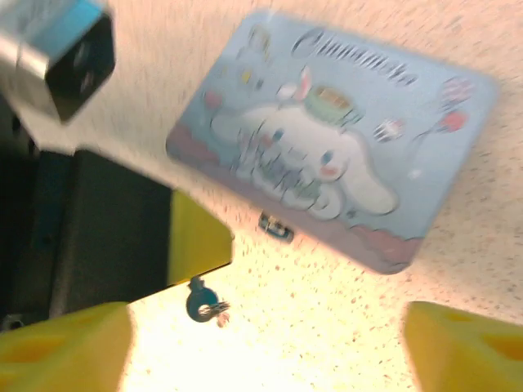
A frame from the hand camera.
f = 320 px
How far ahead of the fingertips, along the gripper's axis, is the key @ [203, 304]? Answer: Around 33 mm forward.
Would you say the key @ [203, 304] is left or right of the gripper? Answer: Confirmed: left.
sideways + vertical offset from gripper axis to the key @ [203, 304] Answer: It's 26 mm left and 28 mm down in the gripper's frame.
